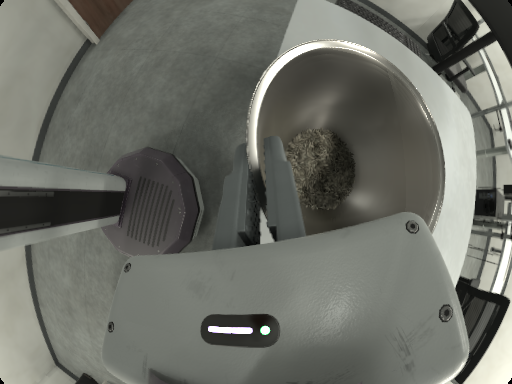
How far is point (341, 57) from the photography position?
0.130m

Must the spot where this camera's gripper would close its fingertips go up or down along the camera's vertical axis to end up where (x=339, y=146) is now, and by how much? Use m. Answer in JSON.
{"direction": "up", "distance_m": 0.020}

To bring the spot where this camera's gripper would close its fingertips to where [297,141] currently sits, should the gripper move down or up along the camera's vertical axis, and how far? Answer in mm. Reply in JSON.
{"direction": "up", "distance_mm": 23}

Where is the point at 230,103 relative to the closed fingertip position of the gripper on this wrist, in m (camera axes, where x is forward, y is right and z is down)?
(0.849, -0.148, -0.461)

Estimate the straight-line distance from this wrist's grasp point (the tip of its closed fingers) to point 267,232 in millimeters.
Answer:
138

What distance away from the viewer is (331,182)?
22.7 cm

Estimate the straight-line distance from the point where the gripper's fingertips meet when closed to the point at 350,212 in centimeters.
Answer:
14.8

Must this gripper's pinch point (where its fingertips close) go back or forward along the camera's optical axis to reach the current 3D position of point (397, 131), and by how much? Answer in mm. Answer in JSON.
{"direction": "forward", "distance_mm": 31}

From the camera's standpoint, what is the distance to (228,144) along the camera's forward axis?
98.7cm

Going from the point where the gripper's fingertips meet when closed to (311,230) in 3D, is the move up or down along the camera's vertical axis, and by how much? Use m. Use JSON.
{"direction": "down", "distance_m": 0.078}

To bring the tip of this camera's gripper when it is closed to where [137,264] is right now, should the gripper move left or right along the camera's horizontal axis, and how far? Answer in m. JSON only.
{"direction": "left", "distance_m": 0.047}

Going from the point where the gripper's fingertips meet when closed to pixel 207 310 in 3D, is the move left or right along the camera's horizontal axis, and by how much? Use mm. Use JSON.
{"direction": "left", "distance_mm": 16}

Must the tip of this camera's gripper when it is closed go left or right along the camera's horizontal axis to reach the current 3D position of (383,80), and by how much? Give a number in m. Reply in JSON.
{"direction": "right", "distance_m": 0.126}

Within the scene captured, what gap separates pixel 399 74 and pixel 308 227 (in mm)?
187

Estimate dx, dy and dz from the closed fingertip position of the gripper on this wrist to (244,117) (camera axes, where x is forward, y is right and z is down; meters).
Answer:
(0.856, -0.067, -0.373)

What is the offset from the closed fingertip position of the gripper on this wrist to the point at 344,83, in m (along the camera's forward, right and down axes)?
(0.025, 0.091, -0.078)

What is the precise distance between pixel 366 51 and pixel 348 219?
0.183 metres

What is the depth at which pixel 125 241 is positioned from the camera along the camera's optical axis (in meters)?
0.687

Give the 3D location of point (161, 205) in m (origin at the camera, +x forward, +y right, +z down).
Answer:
(0.707, -0.383, 0.055)

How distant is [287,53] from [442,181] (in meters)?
0.188
